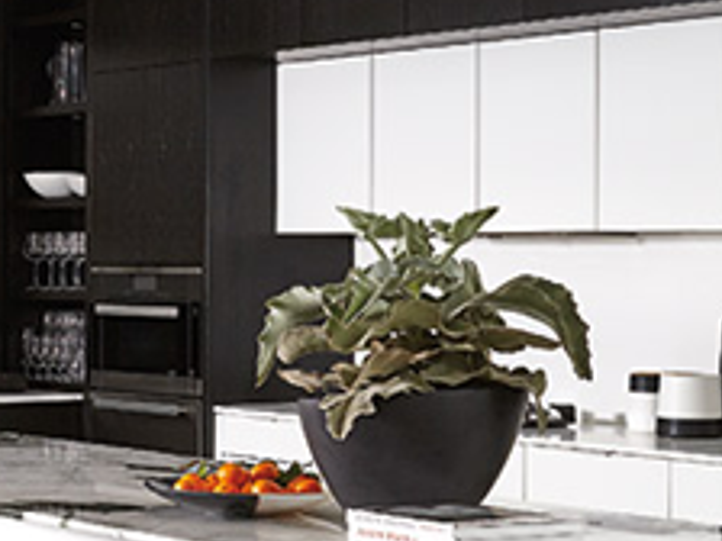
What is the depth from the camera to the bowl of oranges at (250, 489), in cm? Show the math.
Opposite edges: (147, 488), (322, 488)
Real span parallel to the image plane: about 38.0 cm
Span in the image = 322 - 147 = 175 px
Focal length: about 2380 px
Distance = focal length * real span / span in the image = 2380 * 38.0 / 175 = 516.8 cm
